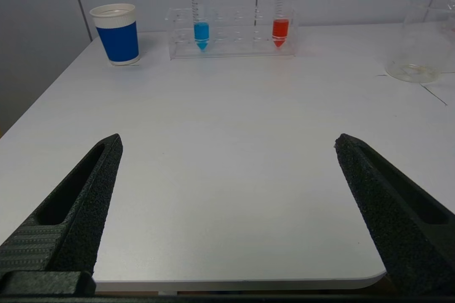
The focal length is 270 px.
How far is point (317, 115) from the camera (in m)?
0.372
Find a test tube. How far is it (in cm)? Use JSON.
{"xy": [279, 34], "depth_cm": 51.6}
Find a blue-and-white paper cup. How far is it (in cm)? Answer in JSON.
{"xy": [115, 20], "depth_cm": 46.3}
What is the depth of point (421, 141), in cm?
32.3
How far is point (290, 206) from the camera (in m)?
0.259
